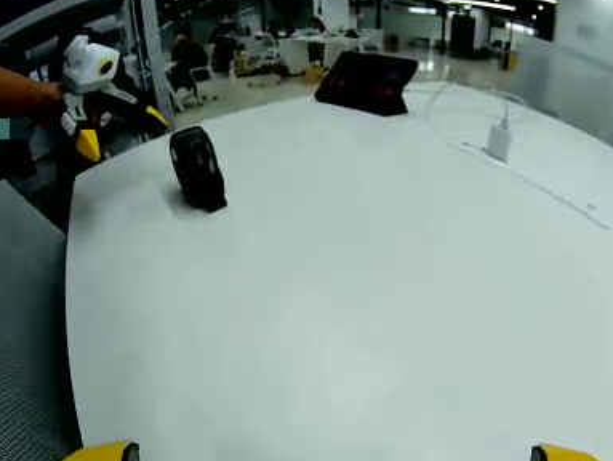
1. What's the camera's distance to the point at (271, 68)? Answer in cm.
440.4
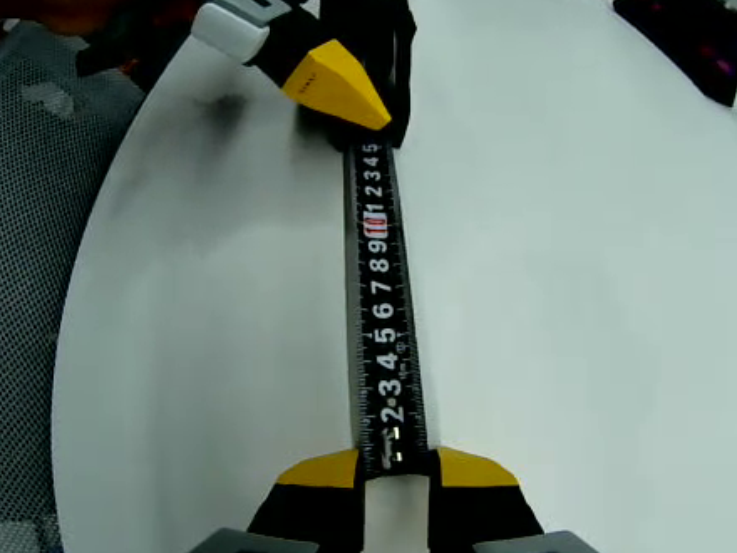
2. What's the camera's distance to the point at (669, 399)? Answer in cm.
12.0
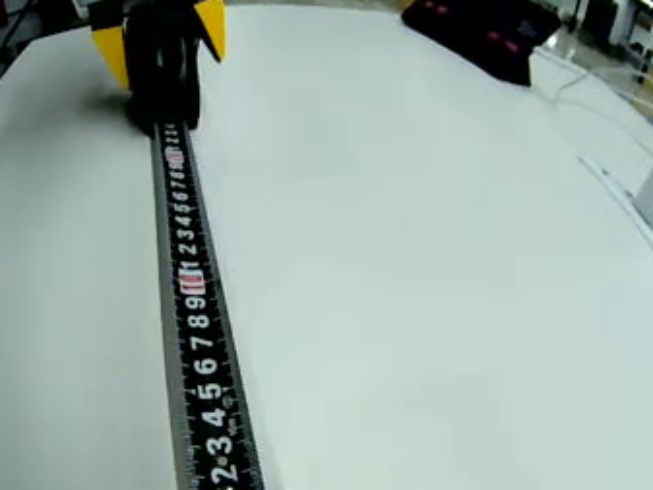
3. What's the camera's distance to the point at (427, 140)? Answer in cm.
29.0
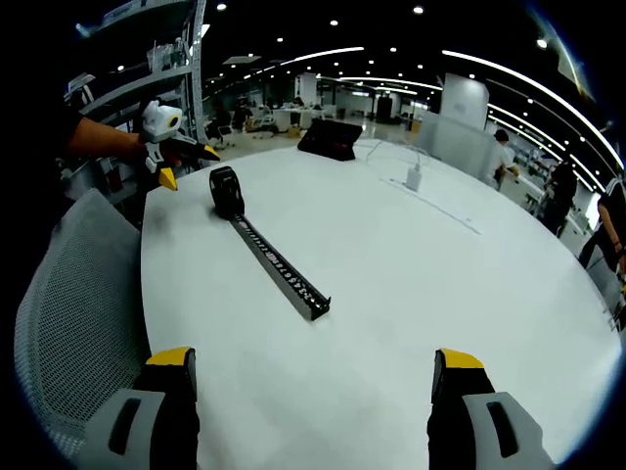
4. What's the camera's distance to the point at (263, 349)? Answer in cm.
18.3
